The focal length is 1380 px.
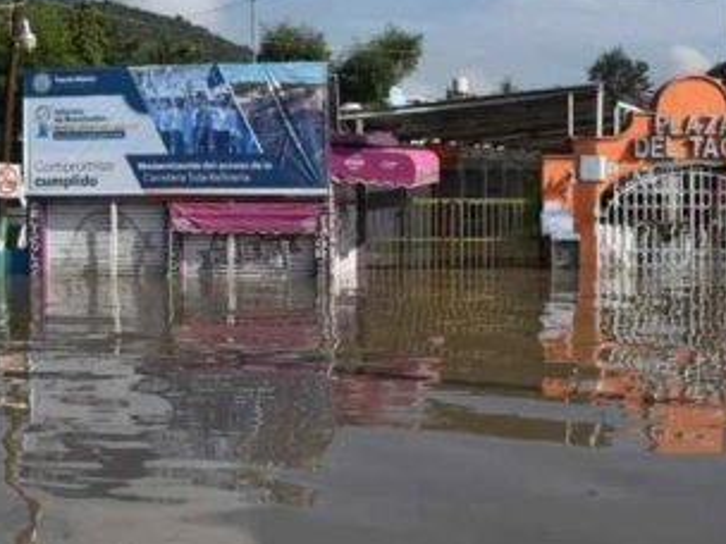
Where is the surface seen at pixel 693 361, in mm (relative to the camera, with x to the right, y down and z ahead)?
(3488, 945, 14440)

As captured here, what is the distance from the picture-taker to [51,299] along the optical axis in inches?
892

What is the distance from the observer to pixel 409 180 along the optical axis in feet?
85.7

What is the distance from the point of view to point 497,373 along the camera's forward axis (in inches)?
547

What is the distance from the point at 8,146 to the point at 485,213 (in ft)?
35.7

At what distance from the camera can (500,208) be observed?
3219 cm

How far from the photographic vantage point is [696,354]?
1501 cm

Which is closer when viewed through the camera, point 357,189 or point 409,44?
point 357,189

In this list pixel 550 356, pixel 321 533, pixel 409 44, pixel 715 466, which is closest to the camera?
pixel 321 533

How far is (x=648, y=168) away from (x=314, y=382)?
16.9 m

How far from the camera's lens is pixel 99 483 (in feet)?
29.5

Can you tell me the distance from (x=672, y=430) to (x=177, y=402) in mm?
4321

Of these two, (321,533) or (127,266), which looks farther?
(127,266)

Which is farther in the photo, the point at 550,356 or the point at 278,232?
the point at 278,232

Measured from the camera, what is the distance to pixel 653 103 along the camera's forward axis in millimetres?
28633

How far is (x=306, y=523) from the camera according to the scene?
792 centimetres

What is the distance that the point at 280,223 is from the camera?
1038 inches

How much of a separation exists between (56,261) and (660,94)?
41.7 feet

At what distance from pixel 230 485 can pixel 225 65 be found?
1832 centimetres

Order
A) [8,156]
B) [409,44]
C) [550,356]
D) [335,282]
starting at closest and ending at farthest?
[550,356]
[335,282]
[8,156]
[409,44]

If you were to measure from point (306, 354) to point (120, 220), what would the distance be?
1282 cm

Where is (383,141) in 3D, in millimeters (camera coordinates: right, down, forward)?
(412, -2612, 27653)

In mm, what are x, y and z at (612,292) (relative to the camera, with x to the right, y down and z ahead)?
(4243, 346, 23312)
